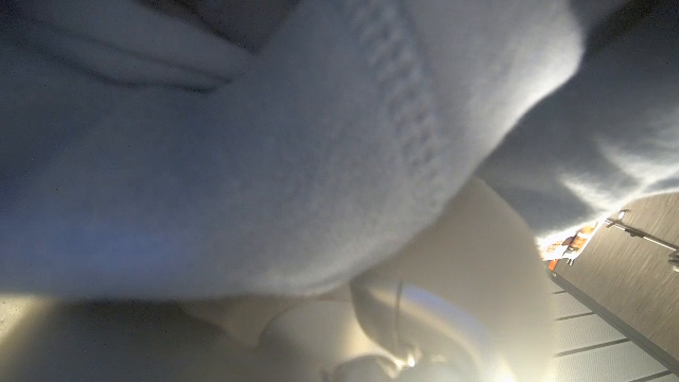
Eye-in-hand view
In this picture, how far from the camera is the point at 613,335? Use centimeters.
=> 160.8
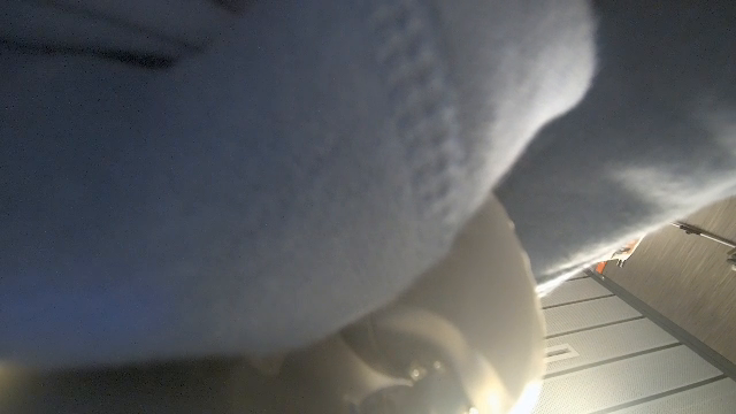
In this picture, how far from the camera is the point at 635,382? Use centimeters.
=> 142.9
